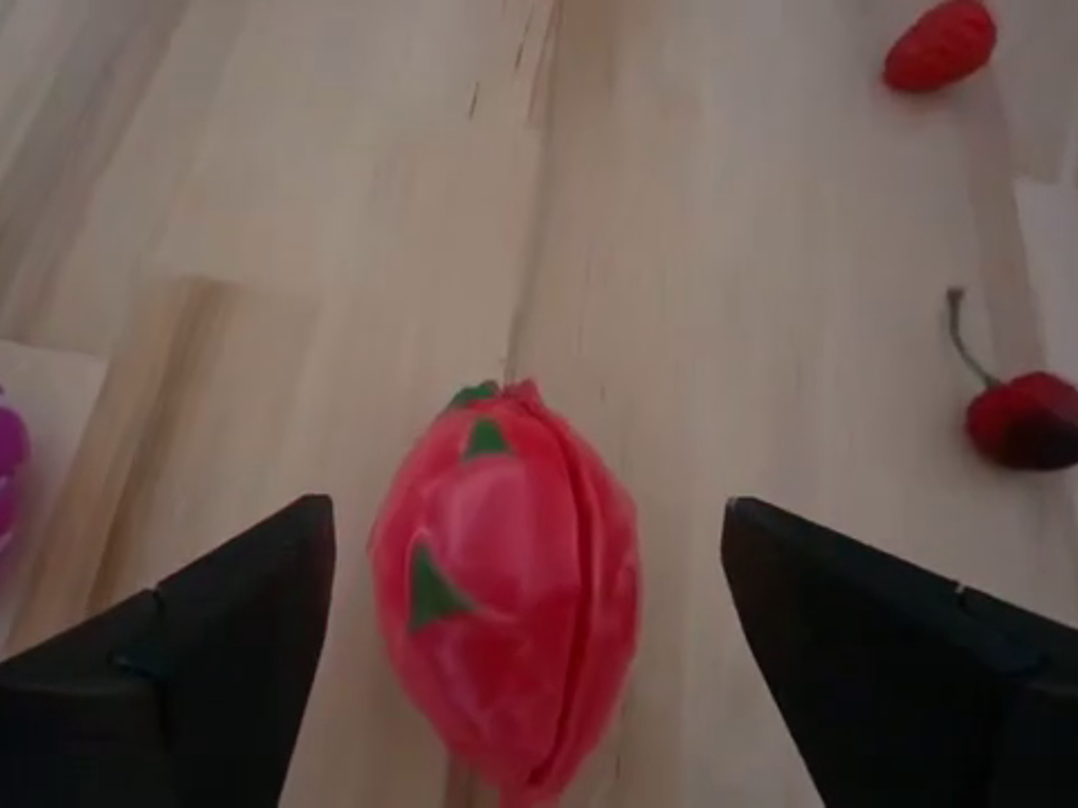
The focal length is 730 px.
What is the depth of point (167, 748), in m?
0.060
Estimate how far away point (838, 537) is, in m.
0.088
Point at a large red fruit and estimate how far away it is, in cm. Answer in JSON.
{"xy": [506, 542], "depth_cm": 11.3}
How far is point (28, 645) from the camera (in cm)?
14.5
